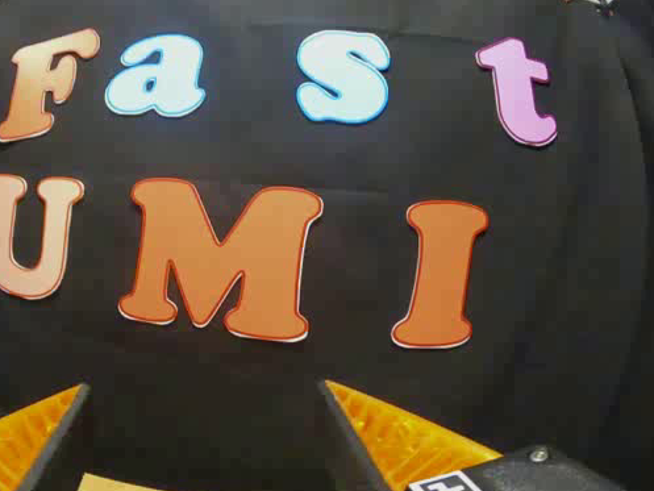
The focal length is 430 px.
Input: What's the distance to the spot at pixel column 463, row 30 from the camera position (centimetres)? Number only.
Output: 79.9
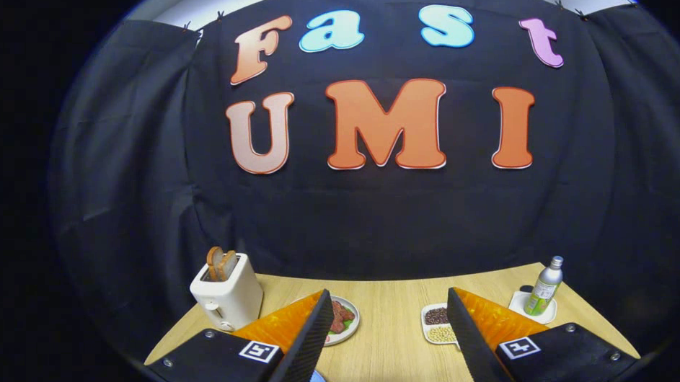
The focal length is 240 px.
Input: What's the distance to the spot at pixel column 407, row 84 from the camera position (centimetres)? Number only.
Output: 59.3
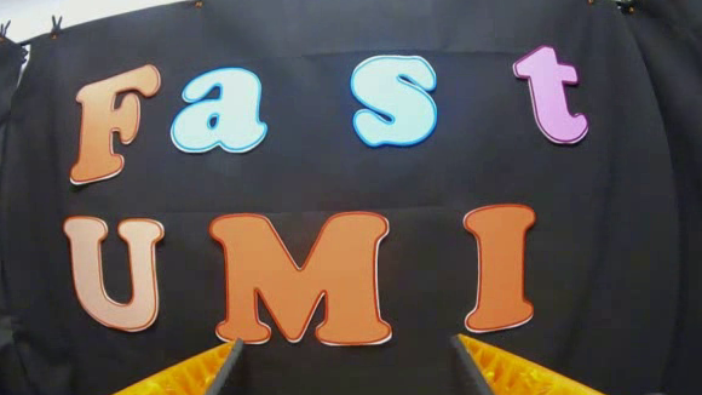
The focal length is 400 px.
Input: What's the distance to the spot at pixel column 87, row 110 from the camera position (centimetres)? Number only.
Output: 81.9
